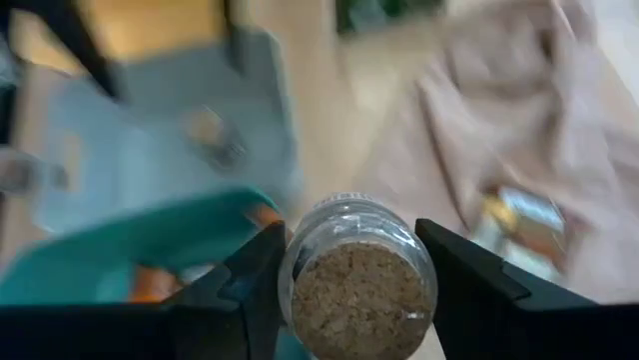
the beige-pink cloth seen at <500, 120> lateral side vs the fingertips: right
the beige-pink cloth seen at <500, 120> forward distance from tips along the tool axis: 18cm
depth of the jar seen at <357, 279>: 7cm
